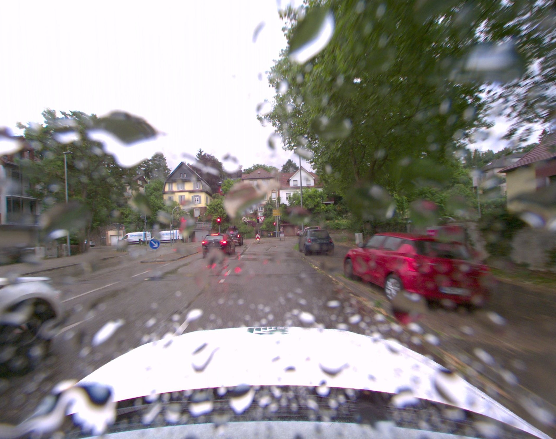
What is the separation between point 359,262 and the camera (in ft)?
22.2

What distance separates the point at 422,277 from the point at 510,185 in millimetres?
37332

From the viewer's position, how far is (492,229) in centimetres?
1086

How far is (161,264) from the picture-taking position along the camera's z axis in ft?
43.9

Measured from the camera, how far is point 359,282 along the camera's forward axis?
7.19 meters

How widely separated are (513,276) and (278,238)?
30354 mm

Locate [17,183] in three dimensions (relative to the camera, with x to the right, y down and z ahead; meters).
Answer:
(-26.52, -3.57, 24.59)

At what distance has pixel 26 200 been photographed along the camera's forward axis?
24.9 metres

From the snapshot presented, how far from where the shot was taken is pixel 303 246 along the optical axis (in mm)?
15533

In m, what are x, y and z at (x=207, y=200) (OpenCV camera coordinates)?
(-17.55, -4.52, 62.05)

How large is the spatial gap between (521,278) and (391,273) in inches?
232

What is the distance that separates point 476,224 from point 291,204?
150ft

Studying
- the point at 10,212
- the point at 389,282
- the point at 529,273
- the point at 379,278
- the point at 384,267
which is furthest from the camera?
the point at 10,212

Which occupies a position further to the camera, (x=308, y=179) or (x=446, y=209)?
(x=308, y=179)

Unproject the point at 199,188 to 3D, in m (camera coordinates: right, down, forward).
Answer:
(-18.68, -7.02, 59.11)

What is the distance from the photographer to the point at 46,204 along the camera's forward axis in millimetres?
22476

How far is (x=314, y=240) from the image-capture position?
48.0ft

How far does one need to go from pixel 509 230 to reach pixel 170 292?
1537 centimetres

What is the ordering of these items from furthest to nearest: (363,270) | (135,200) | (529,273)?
1. (135,200)
2. (529,273)
3. (363,270)

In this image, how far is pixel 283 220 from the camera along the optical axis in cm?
5209

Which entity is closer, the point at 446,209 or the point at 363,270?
the point at 363,270

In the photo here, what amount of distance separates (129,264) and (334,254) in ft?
36.5

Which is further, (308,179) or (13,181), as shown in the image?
(308,179)
